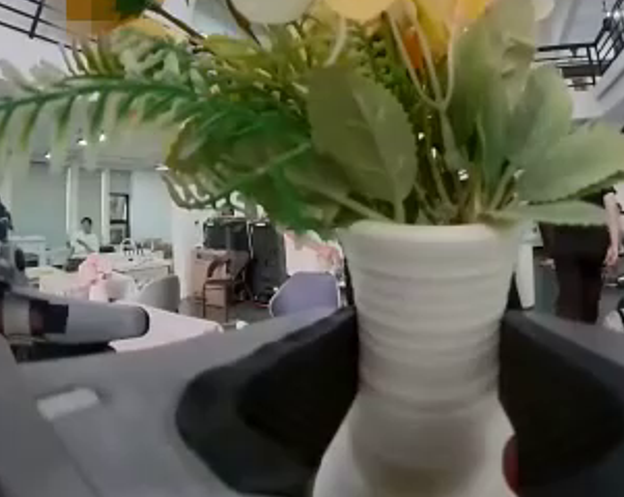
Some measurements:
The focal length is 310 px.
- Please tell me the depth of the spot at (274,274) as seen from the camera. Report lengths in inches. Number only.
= 154.5
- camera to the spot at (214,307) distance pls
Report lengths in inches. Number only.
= 155.2
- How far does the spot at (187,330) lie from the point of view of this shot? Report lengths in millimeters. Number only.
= 1431
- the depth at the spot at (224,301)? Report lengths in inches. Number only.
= 153.5
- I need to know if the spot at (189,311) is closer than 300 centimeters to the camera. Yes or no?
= no
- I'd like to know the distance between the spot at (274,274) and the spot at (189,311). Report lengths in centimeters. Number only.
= 109.2
